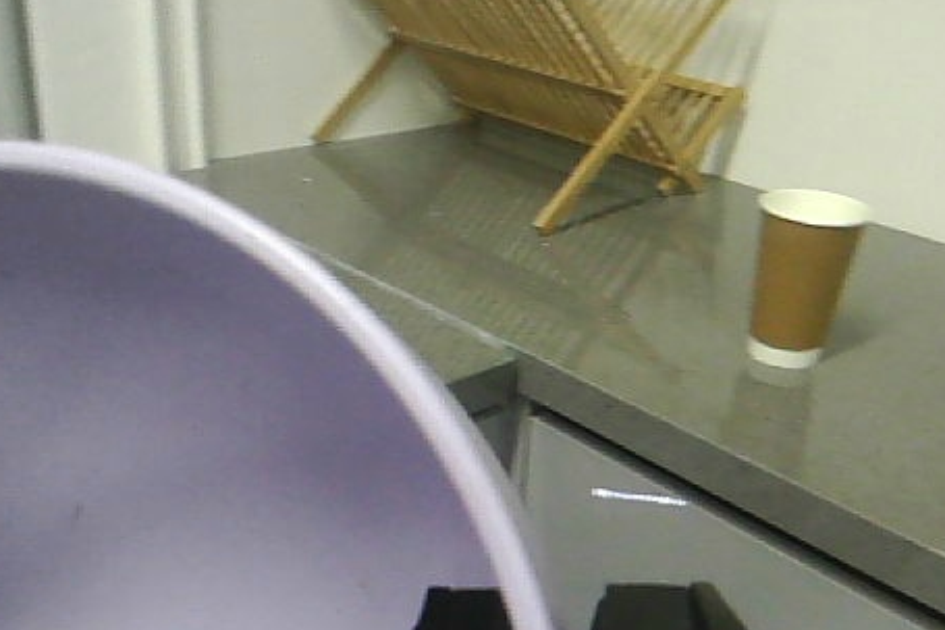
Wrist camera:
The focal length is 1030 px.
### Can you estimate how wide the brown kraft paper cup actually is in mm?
68 millimeters.

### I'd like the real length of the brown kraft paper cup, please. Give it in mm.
146 millimeters.

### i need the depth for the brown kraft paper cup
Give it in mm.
786 millimeters.

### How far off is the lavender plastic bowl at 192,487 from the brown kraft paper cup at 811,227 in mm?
690 millimeters.

